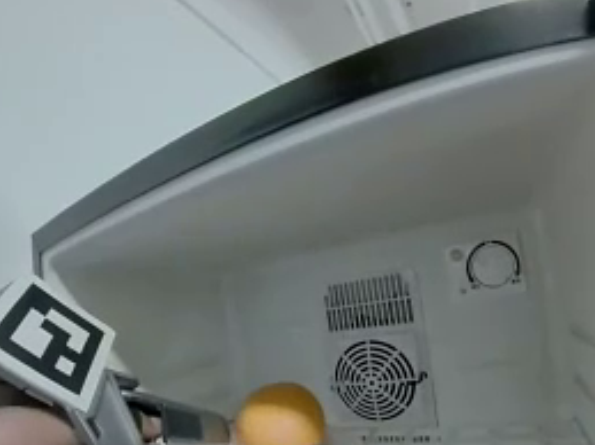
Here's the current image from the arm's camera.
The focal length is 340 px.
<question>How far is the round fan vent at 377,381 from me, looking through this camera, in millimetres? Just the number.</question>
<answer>314</answer>
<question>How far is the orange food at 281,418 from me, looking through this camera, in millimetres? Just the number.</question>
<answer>246</answer>
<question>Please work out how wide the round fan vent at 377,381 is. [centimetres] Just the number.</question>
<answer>8.0</answer>
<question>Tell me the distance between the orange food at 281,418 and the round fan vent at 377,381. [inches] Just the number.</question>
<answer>4.3</answer>
